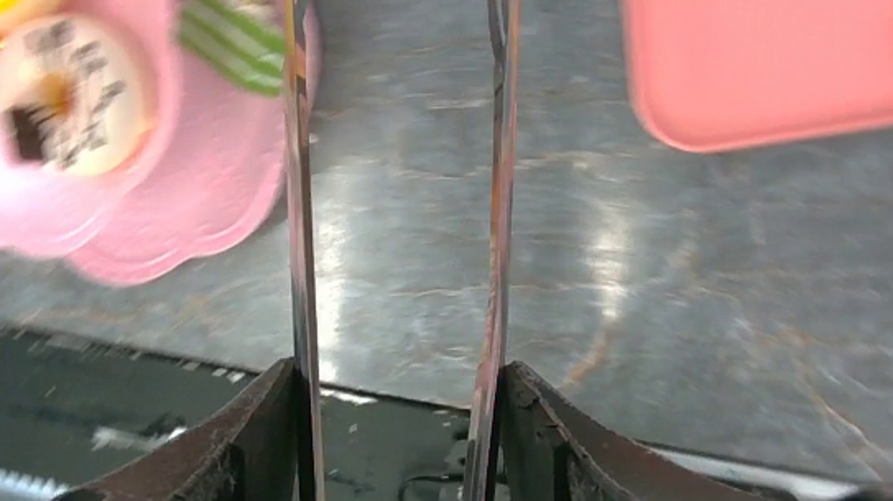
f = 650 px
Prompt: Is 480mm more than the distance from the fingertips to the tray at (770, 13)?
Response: yes

